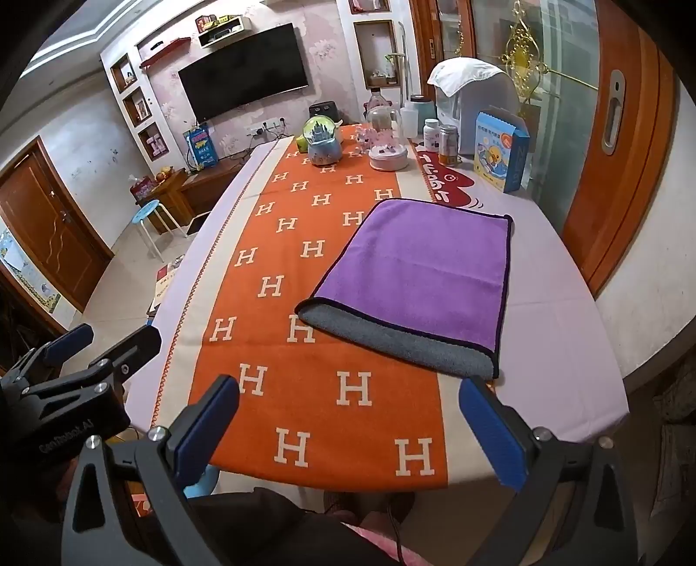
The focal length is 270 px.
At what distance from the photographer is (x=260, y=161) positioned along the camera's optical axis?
2.849 ft

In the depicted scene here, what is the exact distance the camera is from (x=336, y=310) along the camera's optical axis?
385mm

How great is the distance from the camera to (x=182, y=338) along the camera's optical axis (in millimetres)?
426

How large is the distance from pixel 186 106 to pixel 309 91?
3.982 feet

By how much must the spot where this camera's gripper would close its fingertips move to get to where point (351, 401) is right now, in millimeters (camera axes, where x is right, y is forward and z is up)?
(2, 190, -93)

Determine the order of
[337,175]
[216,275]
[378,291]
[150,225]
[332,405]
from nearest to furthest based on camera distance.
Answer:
[332,405] → [378,291] → [216,275] → [337,175] → [150,225]

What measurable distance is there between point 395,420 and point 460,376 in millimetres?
101

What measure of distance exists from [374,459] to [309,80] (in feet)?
8.119

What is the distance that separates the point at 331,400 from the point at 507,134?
0.618 meters

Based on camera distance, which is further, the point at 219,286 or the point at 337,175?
the point at 337,175

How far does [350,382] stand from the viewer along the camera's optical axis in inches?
13.16

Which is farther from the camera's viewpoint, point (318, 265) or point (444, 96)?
point (444, 96)

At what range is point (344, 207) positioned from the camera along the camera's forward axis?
57.0 cm

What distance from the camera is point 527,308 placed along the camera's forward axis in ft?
1.148

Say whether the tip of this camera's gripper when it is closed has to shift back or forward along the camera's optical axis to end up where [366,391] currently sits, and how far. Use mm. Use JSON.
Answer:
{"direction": "forward", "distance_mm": 194}

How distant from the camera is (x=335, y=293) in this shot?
42.0 centimetres

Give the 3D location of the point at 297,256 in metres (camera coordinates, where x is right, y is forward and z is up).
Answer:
(-0.098, 0.496, 0.080)

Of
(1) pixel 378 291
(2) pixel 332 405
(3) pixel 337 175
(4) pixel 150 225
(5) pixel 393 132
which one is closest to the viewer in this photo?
(2) pixel 332 405

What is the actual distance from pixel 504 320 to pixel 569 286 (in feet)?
0.559

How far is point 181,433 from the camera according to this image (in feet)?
0.227

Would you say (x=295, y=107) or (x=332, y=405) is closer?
(x=332, y=405)

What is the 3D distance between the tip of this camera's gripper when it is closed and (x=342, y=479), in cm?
21.9

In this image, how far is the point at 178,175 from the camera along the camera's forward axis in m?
2.033

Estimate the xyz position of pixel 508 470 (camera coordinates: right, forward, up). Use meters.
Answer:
(0.055, 0.065, -0.059)

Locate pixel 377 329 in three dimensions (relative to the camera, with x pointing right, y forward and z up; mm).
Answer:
(39, 362, -42)

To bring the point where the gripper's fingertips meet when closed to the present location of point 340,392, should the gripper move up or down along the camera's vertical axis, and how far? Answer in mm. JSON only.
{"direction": "down", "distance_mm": 84}

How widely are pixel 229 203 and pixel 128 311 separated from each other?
1839 millimetres
